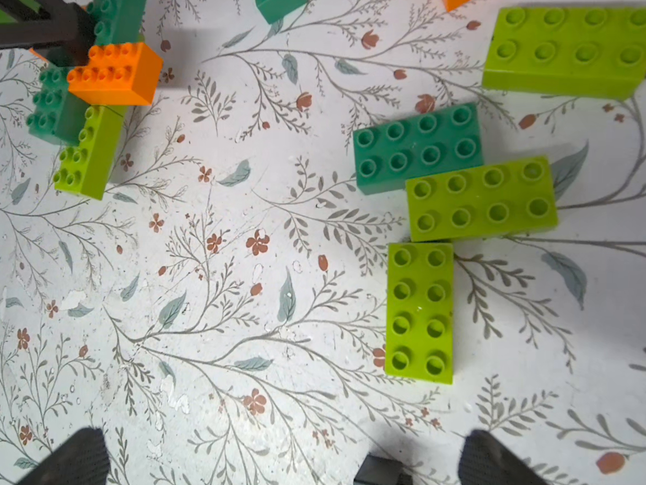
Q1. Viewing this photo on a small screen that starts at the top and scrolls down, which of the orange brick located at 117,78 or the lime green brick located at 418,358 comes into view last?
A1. the lime green brick

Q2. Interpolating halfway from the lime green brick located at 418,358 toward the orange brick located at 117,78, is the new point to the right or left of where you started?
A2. left

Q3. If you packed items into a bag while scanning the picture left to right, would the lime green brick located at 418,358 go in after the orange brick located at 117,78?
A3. yes

